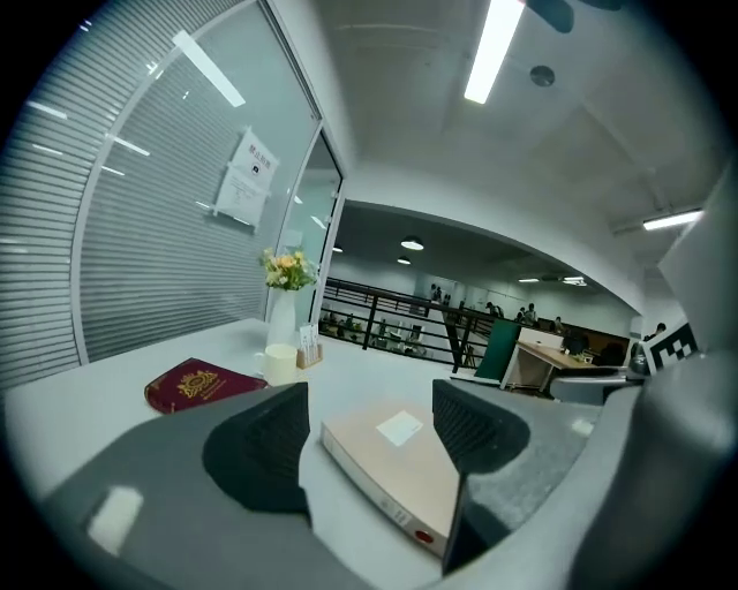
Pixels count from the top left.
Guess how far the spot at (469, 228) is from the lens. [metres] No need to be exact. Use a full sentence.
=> From where the picture was taken, the spot at (469, 228) is about 2.08 metres away.
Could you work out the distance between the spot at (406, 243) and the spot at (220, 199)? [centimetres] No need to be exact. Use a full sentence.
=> In the real scene, the spot at (406, 243) and the spot at (220, 199) are separated by 342 centimetres, point to point.
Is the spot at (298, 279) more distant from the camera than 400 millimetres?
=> yes
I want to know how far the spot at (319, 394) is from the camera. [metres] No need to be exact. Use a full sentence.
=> The camera is separated from the spot at (319, 394) by 0.40 metres.
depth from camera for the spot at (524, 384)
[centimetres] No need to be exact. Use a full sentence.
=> The spot at (524, 384) is at a depth of 195 centimetres.
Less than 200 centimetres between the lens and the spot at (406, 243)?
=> no
